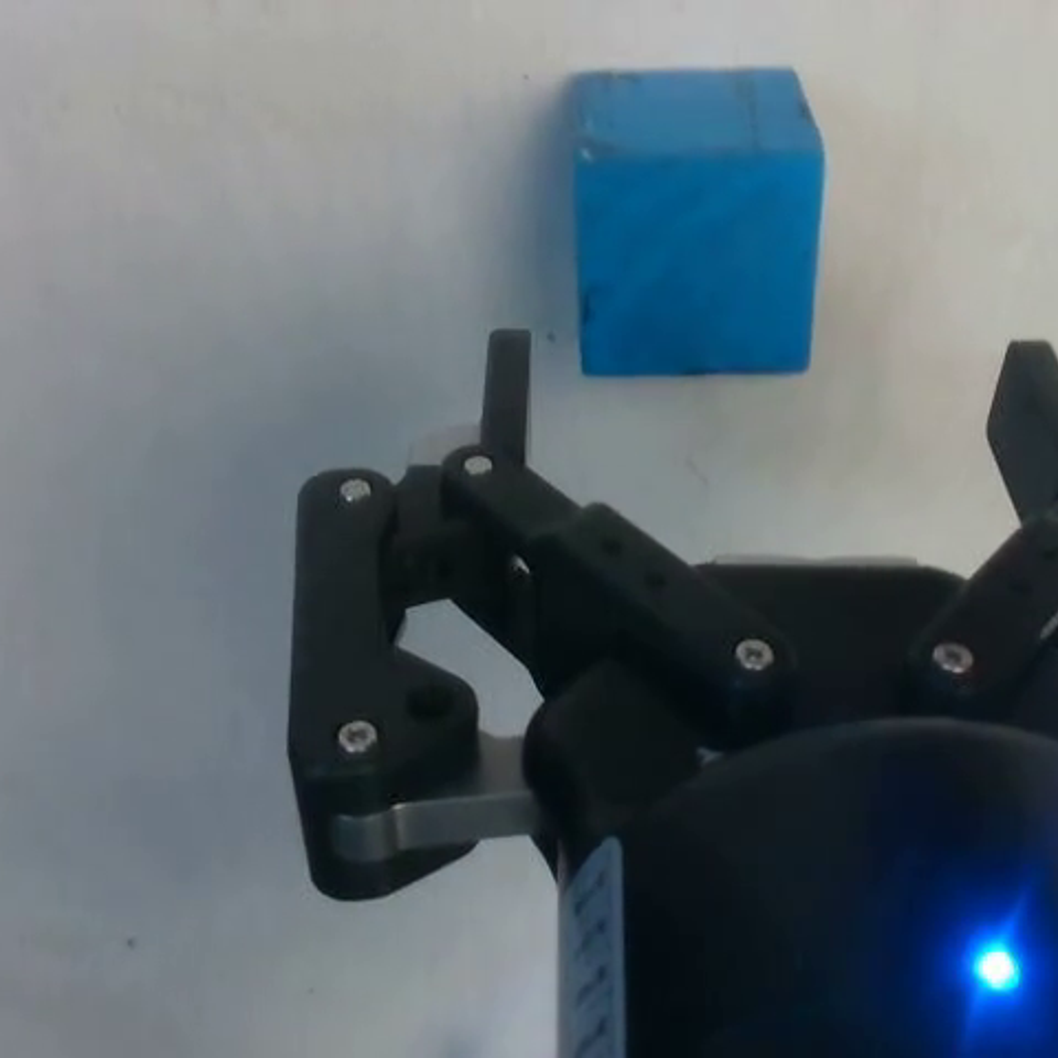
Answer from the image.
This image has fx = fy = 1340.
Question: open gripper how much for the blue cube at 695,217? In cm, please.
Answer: 4.8 centimeters

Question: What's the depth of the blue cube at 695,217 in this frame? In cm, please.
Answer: 26.4 centimeters

